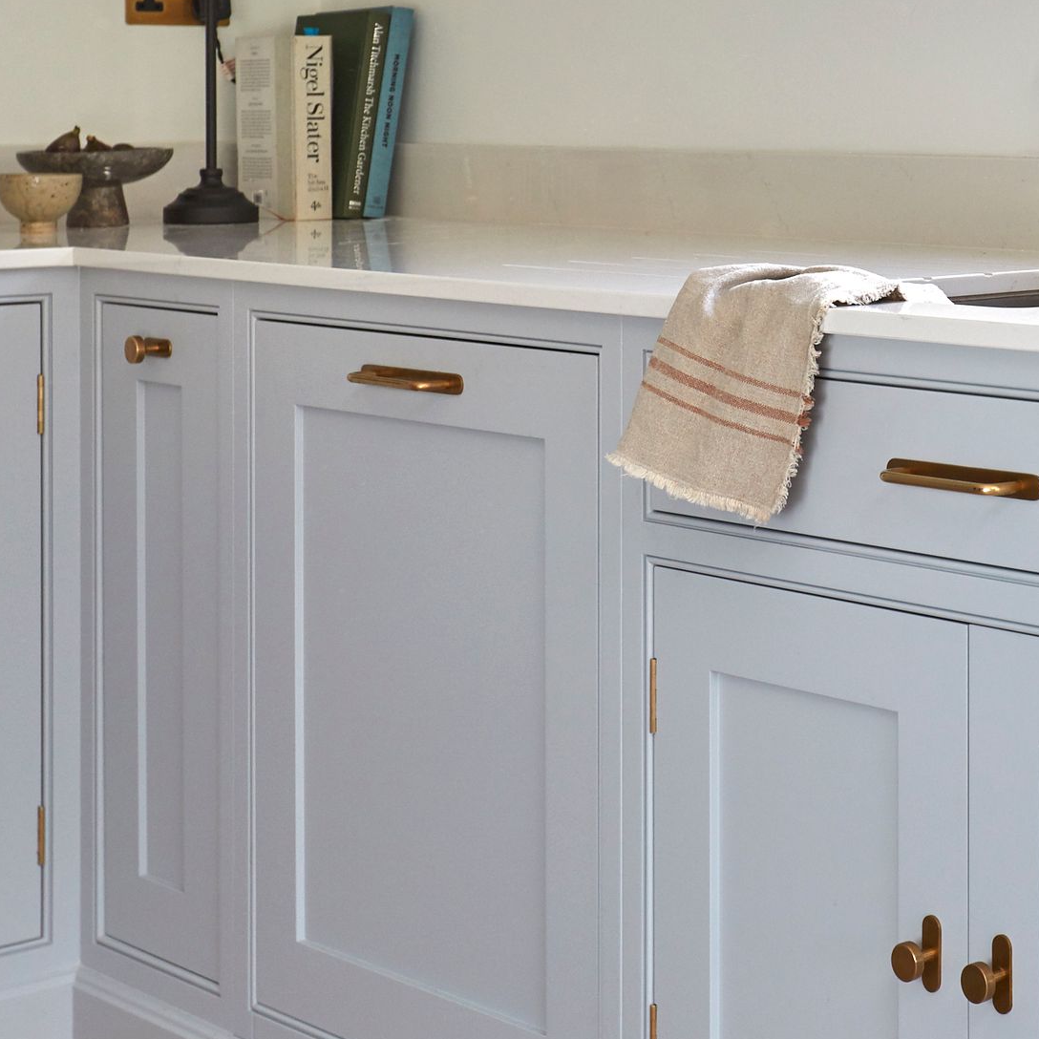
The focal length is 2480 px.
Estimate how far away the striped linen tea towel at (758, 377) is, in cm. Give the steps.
Edge pixels: (856, 268), (672, 497)
Real size ~ 22.5 cm
Size in pixels = sqrt((856 - 672)**2 + (497 - 268)**2) = 294 px
Distance = focal length * real size / size in pixels = 2480 * 22.5 / 294 = 189.8 cm
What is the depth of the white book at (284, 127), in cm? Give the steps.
Edge pixels: (284, 33), (284, 220)
Real size ~ 24.5 cm
Size in pixels = 220 - 33 = 187 px
Distance = focal length * real size / size in pixels = 2480 * 24.5 / 187 = 324.9 cm
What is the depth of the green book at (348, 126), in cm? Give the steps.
Edge pixels: (340, 11), (360, 216)
Real size ~ 27.3 cm
Size in pixels = sqrt((360 - 340)**2 + (216 - 11)**2) = 206 px
Distance = focal length * real size / size in pixels = 2480 * 27.3 / 206 = 328.7 cm
